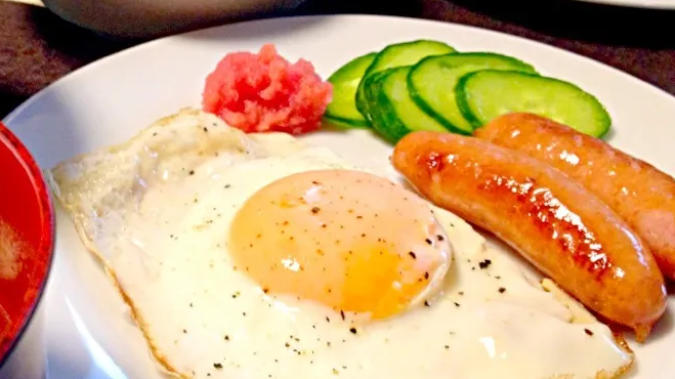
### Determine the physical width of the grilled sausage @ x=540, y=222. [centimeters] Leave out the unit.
2.1

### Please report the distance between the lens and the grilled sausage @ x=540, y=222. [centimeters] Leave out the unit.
26.0

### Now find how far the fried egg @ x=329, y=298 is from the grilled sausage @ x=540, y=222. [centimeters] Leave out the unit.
5.3

